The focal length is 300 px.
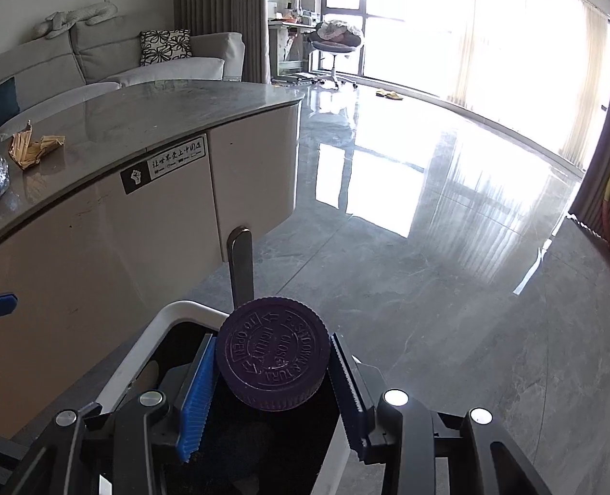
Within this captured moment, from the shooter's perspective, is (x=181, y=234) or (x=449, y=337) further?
(x=449, y=337)

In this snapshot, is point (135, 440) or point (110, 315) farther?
point (110, 315)

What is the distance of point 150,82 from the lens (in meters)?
0.706

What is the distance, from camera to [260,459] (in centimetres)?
26.5

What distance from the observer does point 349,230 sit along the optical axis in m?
0.865

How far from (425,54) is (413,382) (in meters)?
3.492

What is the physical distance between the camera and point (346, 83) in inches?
120.64

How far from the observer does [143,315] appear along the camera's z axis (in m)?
0.357

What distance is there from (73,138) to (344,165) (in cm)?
107.7

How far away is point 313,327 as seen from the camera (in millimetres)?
109

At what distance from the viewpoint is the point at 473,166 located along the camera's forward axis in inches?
58.57

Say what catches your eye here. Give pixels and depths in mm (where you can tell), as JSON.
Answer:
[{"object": "purple screw cap", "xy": [273, 352], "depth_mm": 101}, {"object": "crumpled brown paper scrap", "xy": [34, 143]}]

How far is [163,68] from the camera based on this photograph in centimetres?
133.3

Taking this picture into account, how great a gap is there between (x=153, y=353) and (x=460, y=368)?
58.2 centimetres

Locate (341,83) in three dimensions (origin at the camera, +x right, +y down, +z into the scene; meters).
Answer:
(0.458, -1.880, 2.988)

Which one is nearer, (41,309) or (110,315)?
(41,309)

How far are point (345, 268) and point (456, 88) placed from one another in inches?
123.11

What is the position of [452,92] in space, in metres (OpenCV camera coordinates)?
(1.702, -1.772, 2.708)
